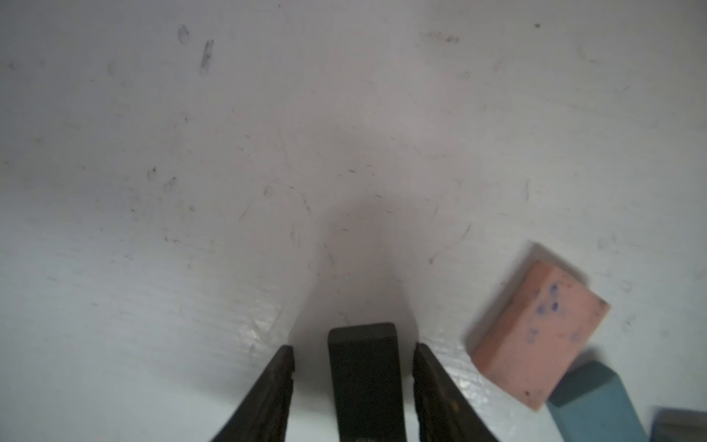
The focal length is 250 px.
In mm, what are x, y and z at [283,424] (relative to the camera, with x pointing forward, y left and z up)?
(82, 23, -65)

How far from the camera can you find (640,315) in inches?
3.59

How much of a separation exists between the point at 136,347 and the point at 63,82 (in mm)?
92

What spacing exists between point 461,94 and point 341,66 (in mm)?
42

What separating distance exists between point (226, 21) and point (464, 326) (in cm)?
13.2

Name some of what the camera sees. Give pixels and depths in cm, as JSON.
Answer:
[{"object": "pink eraser", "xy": [535, 337], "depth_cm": 8.3}, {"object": "black eraser", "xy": [363, 383], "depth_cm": 8.5}]

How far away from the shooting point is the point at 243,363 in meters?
0.095

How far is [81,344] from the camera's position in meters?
0.093

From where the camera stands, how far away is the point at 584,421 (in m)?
0.086

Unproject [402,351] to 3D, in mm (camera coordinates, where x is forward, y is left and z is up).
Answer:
(95, -19, -49)

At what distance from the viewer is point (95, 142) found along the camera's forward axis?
0.087 metres

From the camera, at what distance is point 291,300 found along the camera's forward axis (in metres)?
0.093

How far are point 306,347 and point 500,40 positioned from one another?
0.403 ft

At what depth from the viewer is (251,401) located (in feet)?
0.222

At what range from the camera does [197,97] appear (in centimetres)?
8.6
